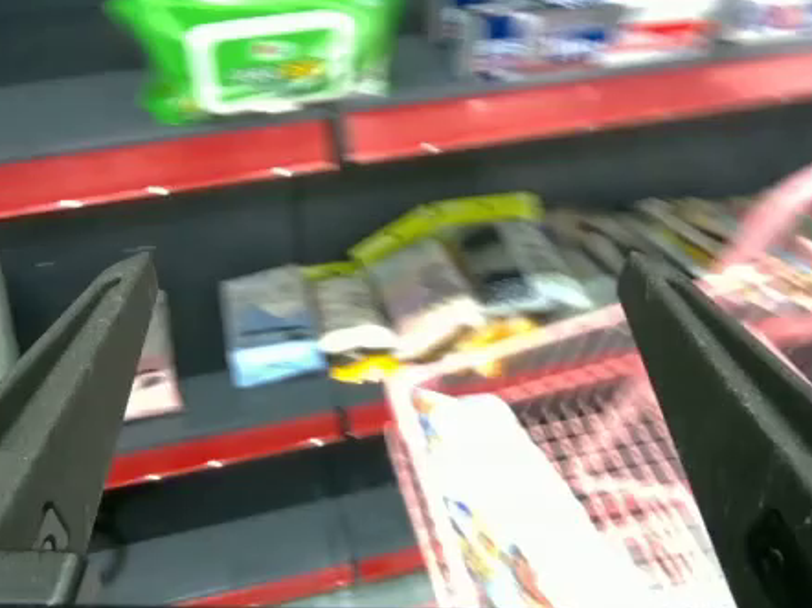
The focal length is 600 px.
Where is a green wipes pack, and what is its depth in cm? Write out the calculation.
Location: (258, 33)
Edge pixels: (145, 52), (395, 23)
Span in pixels = √((395 - 145)² + (52 - 23)²) = 252 px
Actual span ≈ 19.3 cm
Distance = focal length × actual span / span in pixels = 600 × 19.3 / 252 = 46.0 cm
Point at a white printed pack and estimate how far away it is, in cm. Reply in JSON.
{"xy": [489, 506], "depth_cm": 47.8}
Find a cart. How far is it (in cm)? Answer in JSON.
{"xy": [597, 423], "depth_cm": 74.2}
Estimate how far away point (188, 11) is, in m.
0.42
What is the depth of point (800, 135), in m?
1.03
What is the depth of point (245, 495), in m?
1.13
